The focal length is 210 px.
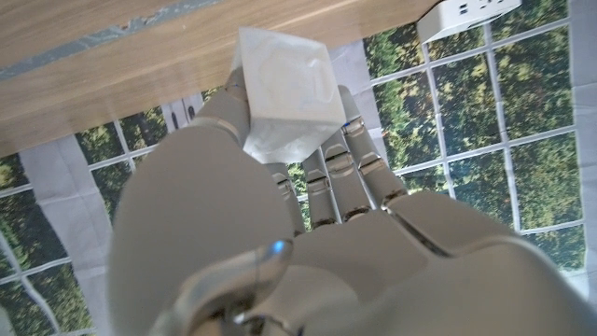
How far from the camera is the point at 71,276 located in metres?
0.558

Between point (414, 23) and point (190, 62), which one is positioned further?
point (414, 23)

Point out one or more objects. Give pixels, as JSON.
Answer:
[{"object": "box", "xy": [284, 93]}]

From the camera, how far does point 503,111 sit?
18.17 inches

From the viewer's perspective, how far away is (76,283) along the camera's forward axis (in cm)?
56.0

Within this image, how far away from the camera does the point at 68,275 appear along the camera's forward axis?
1.830 ft

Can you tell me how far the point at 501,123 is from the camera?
1.520ft

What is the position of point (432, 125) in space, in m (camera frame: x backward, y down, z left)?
(-0.465, -0.098, -0.310)

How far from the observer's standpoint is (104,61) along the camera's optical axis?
25.1 centimetres

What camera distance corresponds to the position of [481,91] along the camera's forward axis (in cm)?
46.1

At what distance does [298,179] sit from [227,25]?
1.027 ft

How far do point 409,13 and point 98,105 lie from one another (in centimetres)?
60.0

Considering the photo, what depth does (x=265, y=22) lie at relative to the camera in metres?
0.274

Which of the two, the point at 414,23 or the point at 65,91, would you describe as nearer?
the point at 65,91

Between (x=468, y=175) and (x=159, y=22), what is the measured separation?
2.010ft

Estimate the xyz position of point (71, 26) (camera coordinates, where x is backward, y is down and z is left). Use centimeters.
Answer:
(-18.6, -12.0, 19.9)

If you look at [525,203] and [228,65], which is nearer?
[228,65]

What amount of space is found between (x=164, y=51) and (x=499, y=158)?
670 millimetres
